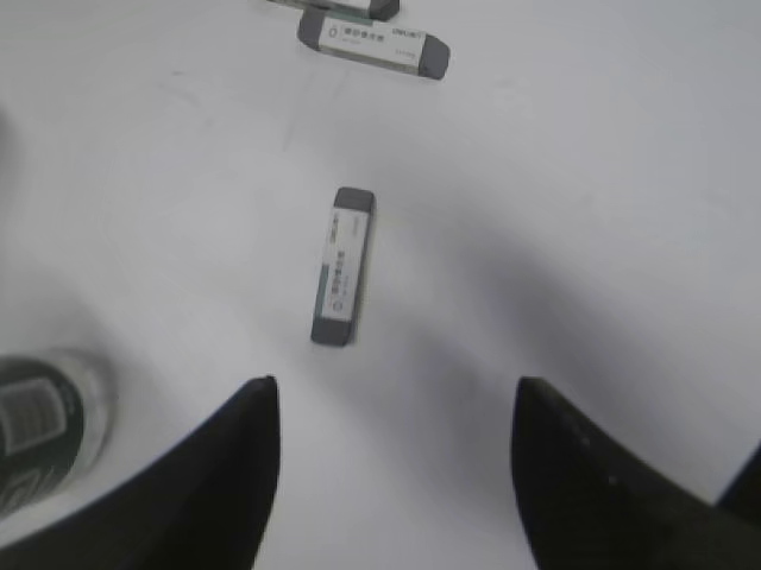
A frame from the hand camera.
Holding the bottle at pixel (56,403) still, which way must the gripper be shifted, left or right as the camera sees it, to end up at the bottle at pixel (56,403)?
Left
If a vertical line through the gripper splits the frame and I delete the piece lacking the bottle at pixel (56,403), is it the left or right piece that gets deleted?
Right
